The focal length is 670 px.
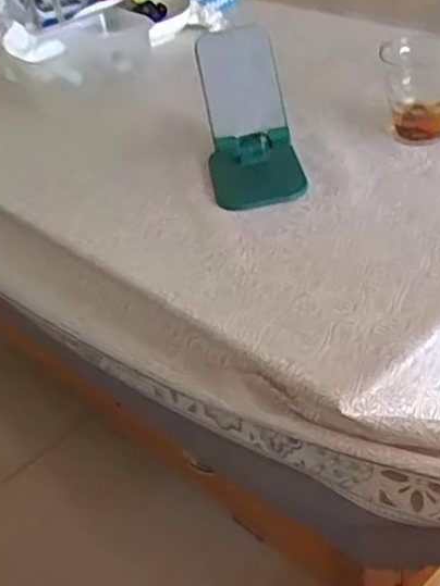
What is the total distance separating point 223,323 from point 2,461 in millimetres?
1064

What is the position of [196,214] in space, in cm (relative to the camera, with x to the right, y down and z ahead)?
(-2.0, -7.1, 64.8)

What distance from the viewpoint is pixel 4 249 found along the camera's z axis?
0.714m

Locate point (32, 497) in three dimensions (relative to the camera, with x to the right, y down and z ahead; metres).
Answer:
(-0.270, 0.297, 0.985)

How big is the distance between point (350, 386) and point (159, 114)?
1.703 ft

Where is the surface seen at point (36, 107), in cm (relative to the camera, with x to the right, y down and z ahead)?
(-21.4, -21.8, 87.8)

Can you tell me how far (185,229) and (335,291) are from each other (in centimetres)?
17.4

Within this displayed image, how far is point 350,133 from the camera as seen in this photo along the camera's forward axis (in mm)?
739

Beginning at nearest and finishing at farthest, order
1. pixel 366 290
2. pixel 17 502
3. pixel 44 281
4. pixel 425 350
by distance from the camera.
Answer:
pixel 425 350, pixel 366 290, pixel 44 281, pixel 17 502

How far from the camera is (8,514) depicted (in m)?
0.952

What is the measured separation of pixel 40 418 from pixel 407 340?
1.126 meters

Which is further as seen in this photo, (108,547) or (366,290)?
(108,547)

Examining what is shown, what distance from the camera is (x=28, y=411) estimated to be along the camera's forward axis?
1438 mm

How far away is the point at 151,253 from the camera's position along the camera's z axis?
60.5 cm

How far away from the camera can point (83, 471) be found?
1.047 meters

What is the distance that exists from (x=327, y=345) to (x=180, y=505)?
692 mm

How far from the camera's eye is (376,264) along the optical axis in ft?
1.751

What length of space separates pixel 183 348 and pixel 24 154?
1.137ft

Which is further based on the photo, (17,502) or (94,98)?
(17,502)

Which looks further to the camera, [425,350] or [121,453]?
[121,453]

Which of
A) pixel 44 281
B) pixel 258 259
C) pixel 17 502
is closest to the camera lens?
pixel 258 259

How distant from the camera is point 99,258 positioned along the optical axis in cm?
60.8

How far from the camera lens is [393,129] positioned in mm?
701
